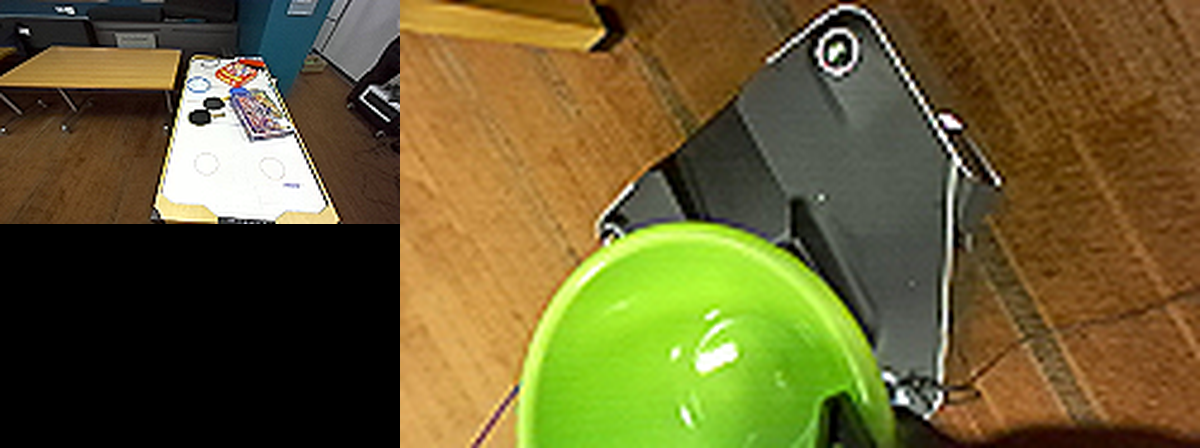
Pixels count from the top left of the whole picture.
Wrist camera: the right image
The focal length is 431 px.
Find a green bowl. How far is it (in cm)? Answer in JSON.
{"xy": [702, 350], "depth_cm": 16.4}
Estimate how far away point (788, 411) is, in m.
0.15
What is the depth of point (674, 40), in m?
0.96
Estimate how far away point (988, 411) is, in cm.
90.2
